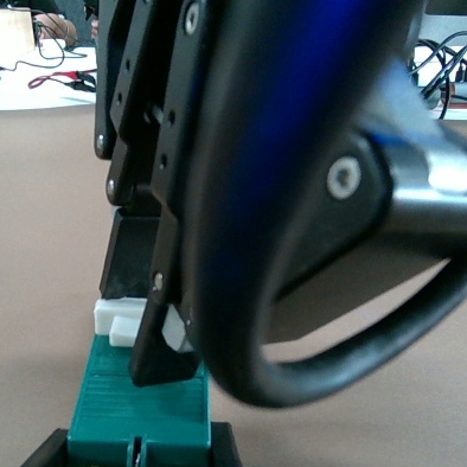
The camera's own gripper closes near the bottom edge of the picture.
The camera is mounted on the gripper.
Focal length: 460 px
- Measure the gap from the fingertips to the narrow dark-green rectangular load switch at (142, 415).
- 1.3 in.
